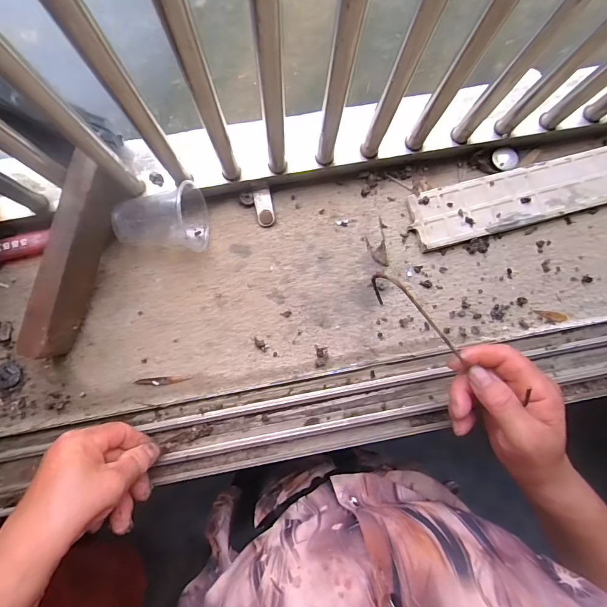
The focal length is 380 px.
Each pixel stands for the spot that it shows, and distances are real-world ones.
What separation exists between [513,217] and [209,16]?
6.121ft

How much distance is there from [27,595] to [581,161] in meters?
0.61

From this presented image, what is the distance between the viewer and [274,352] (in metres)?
0.40

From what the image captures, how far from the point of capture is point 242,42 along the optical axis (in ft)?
5.79

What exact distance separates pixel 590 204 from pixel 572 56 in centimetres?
17.1

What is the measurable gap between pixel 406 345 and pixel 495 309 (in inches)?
4.03

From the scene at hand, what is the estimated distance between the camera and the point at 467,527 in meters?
0.29

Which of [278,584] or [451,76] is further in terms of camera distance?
[451,76]

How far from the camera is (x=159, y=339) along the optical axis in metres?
0.40

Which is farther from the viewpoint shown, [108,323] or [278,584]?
[108,323]

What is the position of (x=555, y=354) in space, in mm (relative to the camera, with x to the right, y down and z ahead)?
(251, 51, 381)

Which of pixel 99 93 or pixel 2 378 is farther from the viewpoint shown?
pixel 99 93

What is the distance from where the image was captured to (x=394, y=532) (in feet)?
0.93

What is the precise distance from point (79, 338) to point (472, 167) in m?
0.46

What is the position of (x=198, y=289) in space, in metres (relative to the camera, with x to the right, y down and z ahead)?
(-0.112, -0.015, 0.409)

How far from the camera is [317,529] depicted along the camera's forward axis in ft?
0.99

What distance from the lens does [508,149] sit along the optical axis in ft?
1.41

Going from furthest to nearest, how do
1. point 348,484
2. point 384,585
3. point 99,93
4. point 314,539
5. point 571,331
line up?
point 99,93, point 571,331, point 348,484, point 314,539, point 384,585

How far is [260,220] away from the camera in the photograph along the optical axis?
1.381 ft

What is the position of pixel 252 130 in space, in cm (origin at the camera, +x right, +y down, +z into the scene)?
(-5.3, -17.8, 39.4)

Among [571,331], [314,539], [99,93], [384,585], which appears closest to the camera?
[384,585]

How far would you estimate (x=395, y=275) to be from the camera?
41.6cm

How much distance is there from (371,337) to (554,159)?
0.29m
